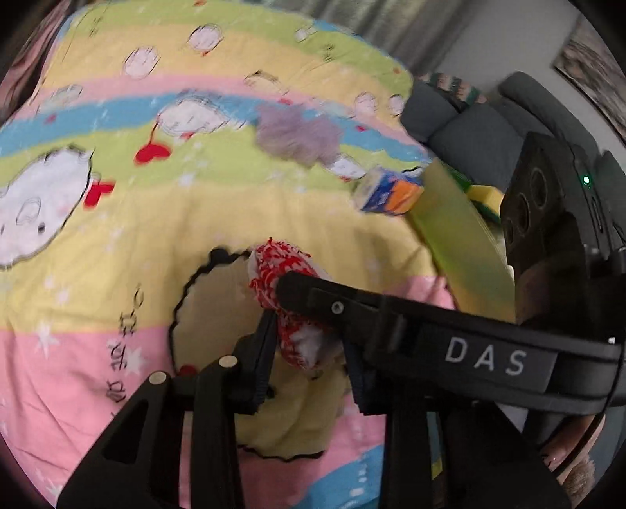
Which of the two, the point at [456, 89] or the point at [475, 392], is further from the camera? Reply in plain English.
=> The point at [456, 89], by depth.
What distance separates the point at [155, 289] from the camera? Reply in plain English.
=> Looks like 125 millimetres.
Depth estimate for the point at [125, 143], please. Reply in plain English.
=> Its depth is about 174 millimetres.
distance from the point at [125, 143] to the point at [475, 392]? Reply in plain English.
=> Just about 307 millimetres.
